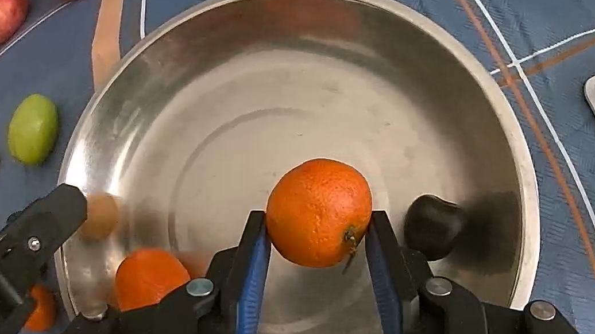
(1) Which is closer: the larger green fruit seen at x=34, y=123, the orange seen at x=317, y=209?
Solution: orange
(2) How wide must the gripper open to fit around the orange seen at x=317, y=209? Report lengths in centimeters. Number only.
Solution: 3.3
